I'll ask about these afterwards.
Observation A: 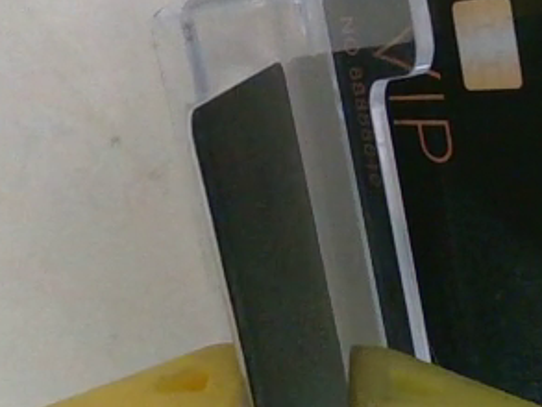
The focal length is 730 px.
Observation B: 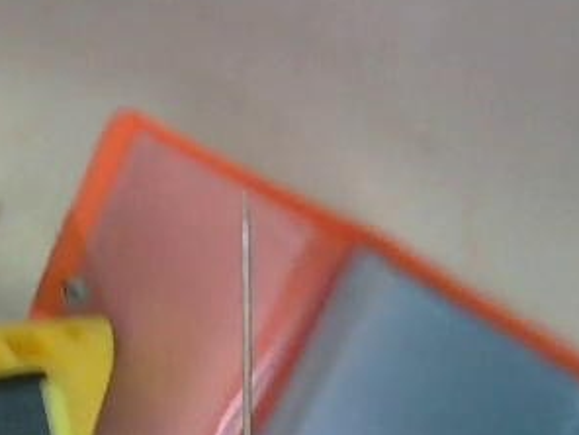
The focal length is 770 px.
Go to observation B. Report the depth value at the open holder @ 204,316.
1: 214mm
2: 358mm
1: 214mm
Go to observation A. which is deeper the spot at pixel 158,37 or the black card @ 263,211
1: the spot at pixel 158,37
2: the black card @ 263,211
1: the spot at pixel 158,37
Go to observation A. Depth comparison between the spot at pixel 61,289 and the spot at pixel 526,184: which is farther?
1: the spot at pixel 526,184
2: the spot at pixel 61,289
2: the spot at pixel 61,289
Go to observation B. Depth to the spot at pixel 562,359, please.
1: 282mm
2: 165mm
2: 165mm
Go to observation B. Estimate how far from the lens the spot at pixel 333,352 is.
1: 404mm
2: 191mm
2: 191mm
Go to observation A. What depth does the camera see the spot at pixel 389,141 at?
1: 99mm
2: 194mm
1: 99mm
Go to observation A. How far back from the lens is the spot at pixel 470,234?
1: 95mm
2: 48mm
1: 95mm
